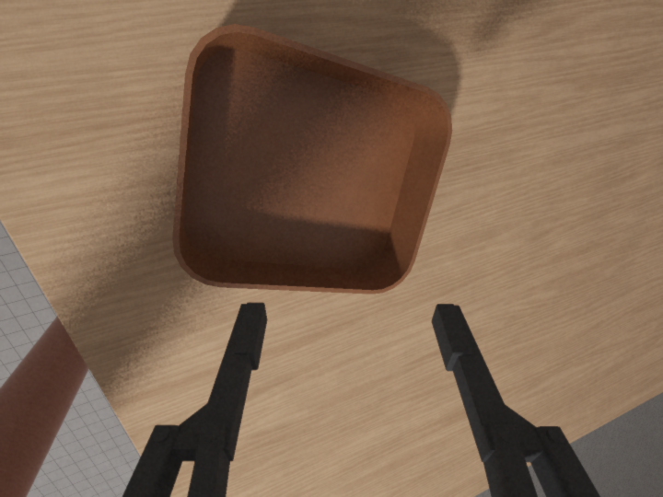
**Question:** What's the distance between the gripper's fingertips and the tray near [302, 167] in meters? Format: JSON
**Answer:** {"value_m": 0.151}

**Question:** Say whether the arm needs to shift left or right to align with the point at [542, 259]. Format: JSON
**Answer:** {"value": "right"}

**Question:** can u tell if the point at [205, 146] is left or right of gripper
Format: JSON
**Answer:** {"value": "left"}

**Question:** Compute the distance along the gripper's forward axis from the finger tips to the point at [542, 259]. Give it in meters. Format: JSON
**Answer:** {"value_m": 0.207}

